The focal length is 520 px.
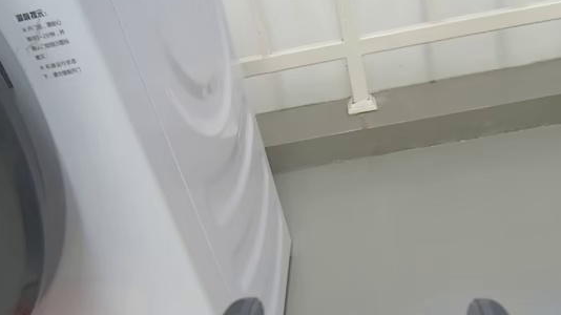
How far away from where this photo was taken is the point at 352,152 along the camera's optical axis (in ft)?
3.793

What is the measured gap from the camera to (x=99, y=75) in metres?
0.392

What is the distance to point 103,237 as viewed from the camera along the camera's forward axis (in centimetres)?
45.0

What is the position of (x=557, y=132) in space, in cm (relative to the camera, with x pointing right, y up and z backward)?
(58.6, 5.6, -104.6)

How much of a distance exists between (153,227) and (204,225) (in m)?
0.067

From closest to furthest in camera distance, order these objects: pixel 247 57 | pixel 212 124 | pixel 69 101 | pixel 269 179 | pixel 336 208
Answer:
1. pixel 69 101
2. pixel 212 124
3. pixel 269 179
4. pixel 336 208
5. pixel 247 57

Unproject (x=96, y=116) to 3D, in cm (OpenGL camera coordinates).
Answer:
(-13.4, 2.9, -40.4)

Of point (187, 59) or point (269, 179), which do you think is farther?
point (269, 179)

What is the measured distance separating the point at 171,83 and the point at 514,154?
0.772 metres

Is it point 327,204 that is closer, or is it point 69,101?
point 69,101

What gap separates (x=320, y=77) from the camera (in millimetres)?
1237

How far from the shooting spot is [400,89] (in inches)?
51.21

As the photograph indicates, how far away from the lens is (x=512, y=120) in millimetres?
1102

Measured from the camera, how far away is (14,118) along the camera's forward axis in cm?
38.0

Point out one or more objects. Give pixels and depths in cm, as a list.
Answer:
- white railing (517, 11): 108.0 cm

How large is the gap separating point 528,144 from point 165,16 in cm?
81.9

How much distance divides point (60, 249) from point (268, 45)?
835mm

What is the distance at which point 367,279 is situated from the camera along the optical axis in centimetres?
77.7
